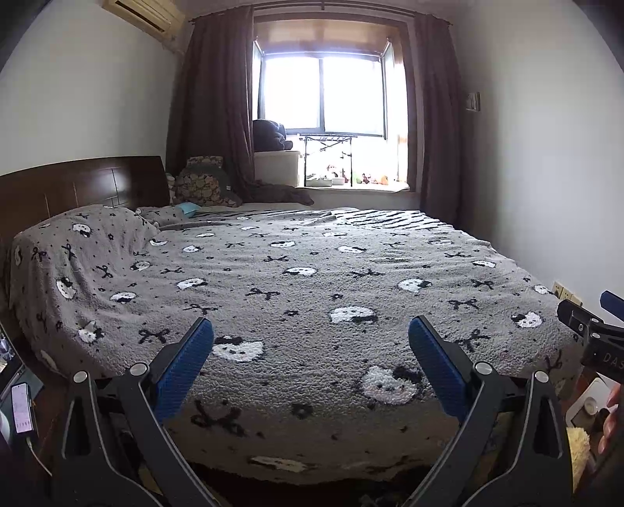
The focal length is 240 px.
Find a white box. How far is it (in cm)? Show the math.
Position in the image: (278, 168)
Edges: (255, 168), (298, 168)
Span in pixels = 298 - 255 = 43 px
Real span ≈ 35.5 cm
Distance from the camera = focal length × real span / span in pixels = 240 × 35.5 / 43 = 198.1 cm
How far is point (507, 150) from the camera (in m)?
1.232
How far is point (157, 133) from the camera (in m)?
1.469
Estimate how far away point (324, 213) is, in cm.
136.9
